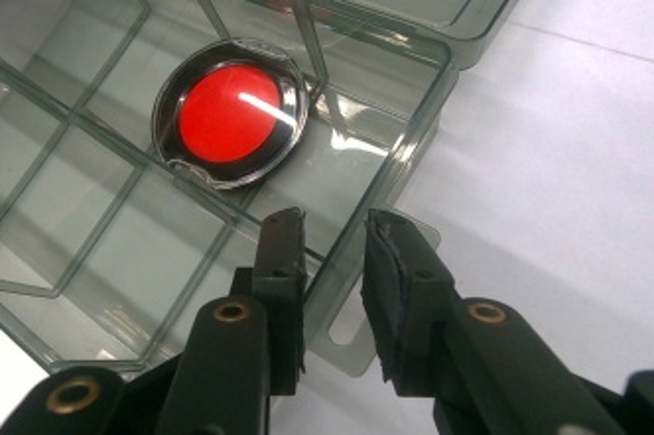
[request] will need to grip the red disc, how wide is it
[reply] about 0.040 meters
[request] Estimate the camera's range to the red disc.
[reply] about 0.158 meters
